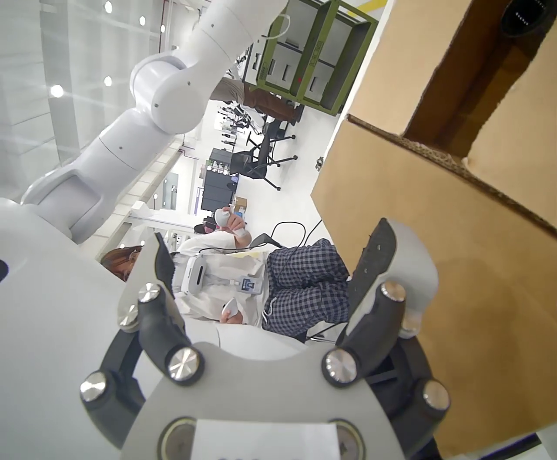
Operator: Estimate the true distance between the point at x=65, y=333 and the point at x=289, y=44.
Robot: approximately 1805 millimetres
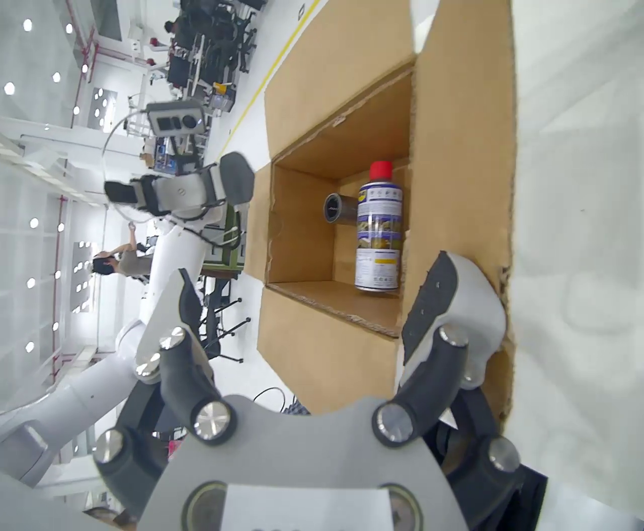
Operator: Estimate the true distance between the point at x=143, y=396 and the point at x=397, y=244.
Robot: approximately 334 millimetres
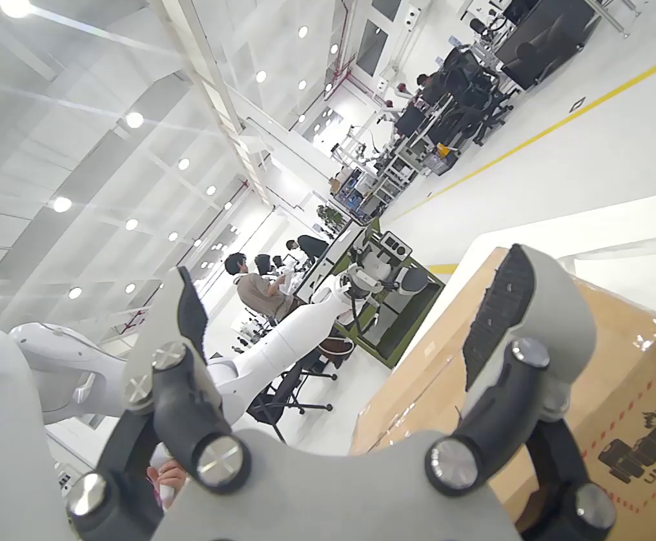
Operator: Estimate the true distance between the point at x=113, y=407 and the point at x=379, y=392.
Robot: approximately 409 millimetres
